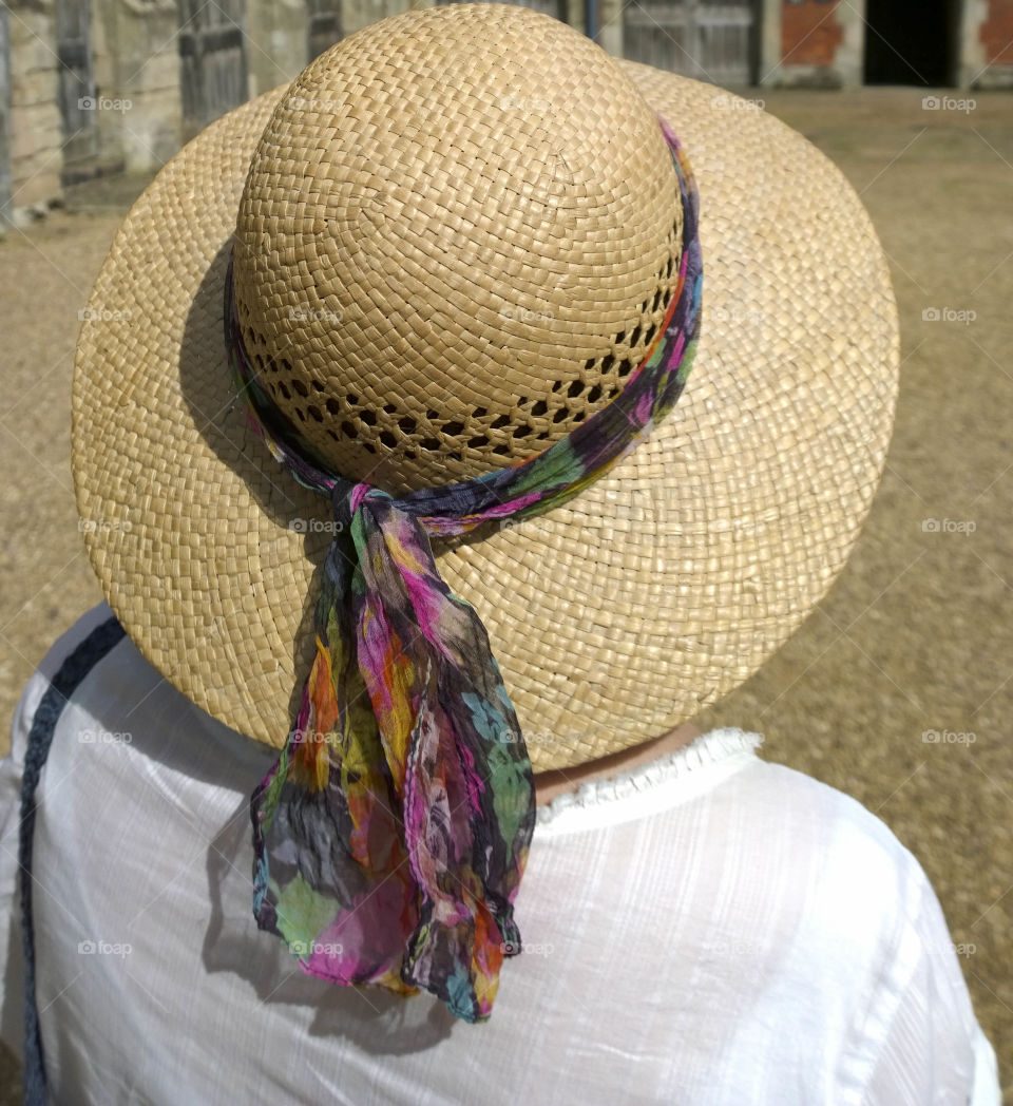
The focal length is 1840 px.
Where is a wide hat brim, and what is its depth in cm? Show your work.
Pixel: (542, 580)
Edges: (77, 498), (891, 420)
Span in pixels = √((891 − 77)² + (498 − 420)²) = 818 px
Physical span ≈ 36.0 cm
Distance from the camera = focal length × physical span / span in pixels = 1840 × 36.0 / 818 = 81.0 cm
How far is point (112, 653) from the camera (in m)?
0.880
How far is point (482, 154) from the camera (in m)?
0.679
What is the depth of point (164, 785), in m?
0.814
